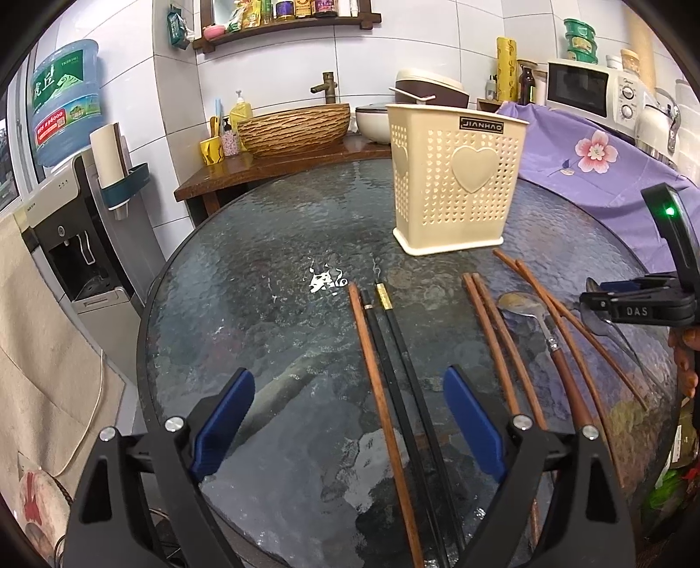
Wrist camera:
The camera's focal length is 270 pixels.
Between the surface at (x=575, y=349) and the surface at (x=423, y=101), the one more in the foreground is the surface at (x=575, y=349).
Relative to the camera, the surface at (x=337, y=186) sits at a depth of nineteen inches.
From the camera's viewpoint, the closer of the surface at (x=500, y=201) and the surface at (x=208, y=409) is the surface at (x=208, y=409).
In camera coordinates, the surface at (x=135, y=254) has a depth of twenty-six inches.
